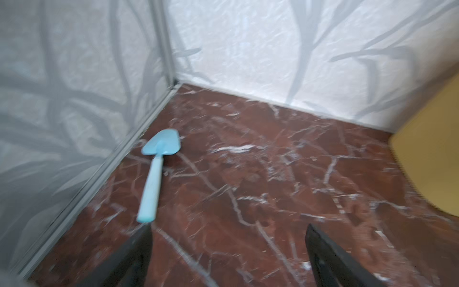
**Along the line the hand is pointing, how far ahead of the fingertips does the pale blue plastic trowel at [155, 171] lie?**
178 millimetres.

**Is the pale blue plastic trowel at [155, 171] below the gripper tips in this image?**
No.

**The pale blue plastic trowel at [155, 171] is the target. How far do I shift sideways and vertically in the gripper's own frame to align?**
Left 130 millimetres, down 85 millimetres.

